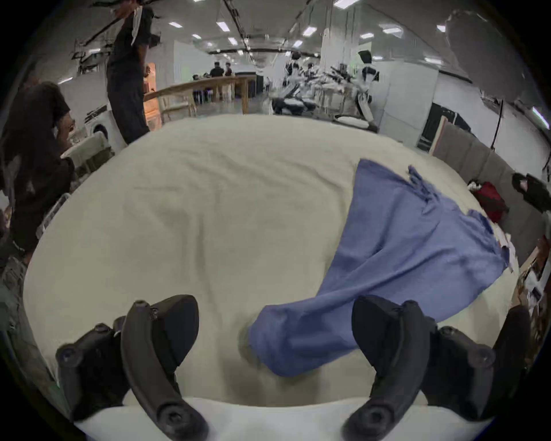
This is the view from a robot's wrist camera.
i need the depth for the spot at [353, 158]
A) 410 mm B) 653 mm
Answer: A
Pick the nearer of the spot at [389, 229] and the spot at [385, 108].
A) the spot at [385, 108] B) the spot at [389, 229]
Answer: B
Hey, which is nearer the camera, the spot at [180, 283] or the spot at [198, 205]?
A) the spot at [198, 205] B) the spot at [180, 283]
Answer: B
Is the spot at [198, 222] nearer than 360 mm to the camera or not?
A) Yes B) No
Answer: A
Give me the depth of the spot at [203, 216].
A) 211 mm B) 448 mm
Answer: A
